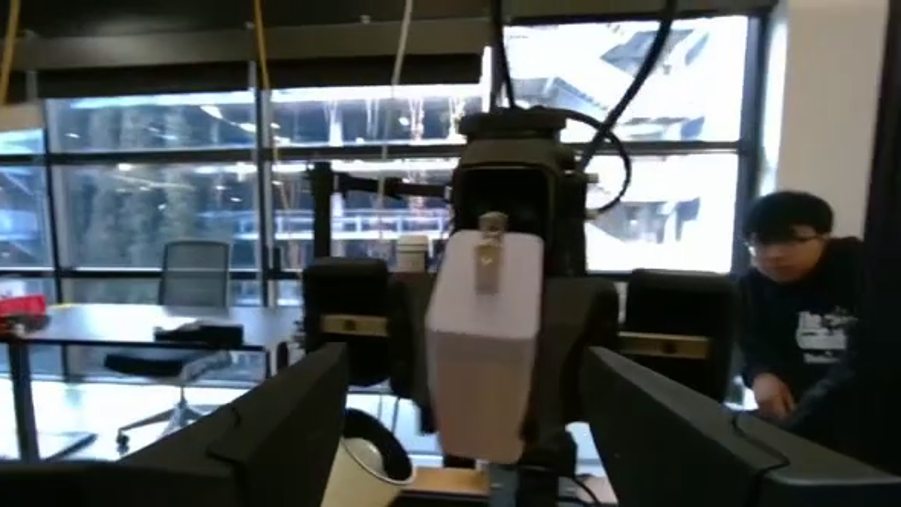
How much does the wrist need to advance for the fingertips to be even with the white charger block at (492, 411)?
Still 2.0 cm.
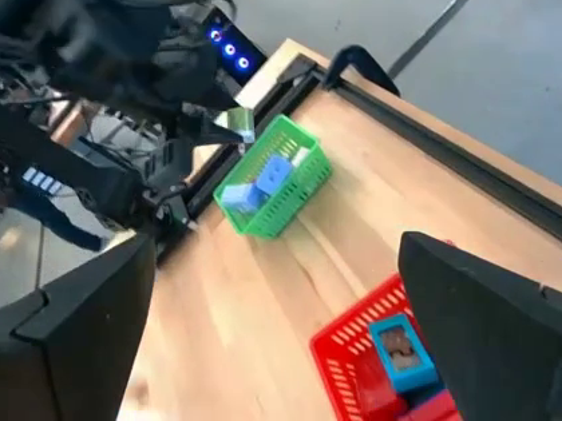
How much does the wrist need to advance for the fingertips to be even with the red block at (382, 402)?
Still 15.7 cm.
